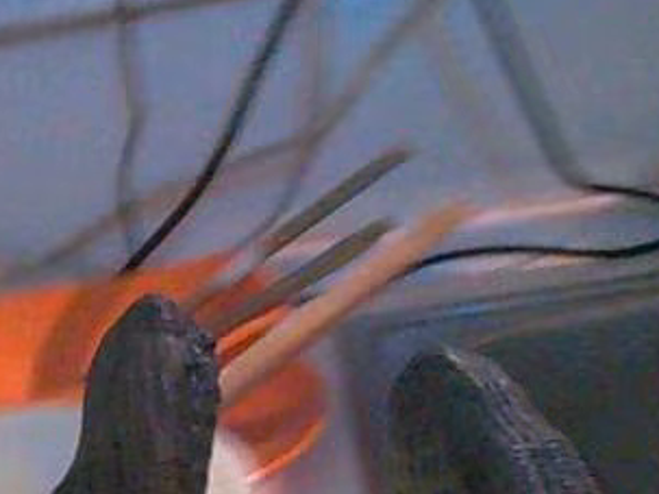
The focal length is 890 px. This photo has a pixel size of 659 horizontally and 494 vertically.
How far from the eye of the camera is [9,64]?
1.703ft

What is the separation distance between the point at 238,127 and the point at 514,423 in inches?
18.00

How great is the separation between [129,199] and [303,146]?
11.1cm

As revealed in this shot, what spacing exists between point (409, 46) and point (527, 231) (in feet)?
0.443

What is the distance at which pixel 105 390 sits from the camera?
86 millimetres

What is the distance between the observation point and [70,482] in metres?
0.073

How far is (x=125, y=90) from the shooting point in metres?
0.523

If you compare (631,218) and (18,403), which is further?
(631,218)

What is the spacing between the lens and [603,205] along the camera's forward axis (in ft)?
1.834

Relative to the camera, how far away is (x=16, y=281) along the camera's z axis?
53.7cm

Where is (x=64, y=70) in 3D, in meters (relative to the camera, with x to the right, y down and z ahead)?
(-0.159, -0.104, 0.520)

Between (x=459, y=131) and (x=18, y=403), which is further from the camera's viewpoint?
(x=459, y=131)

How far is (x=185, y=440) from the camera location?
79 millimetres

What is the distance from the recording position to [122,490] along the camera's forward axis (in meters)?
0.069

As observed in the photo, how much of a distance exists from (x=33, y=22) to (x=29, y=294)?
16.9cm

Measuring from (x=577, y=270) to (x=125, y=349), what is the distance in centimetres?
48.6

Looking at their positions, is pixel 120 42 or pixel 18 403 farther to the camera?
pixel 120 42

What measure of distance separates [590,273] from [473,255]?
7.0 centimetres

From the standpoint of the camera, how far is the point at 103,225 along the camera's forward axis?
53.9 centimetres

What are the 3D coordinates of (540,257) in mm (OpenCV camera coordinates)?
(129, 9, 560)

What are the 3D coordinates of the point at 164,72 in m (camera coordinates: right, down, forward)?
(-0.098, -0.101, 0.520)
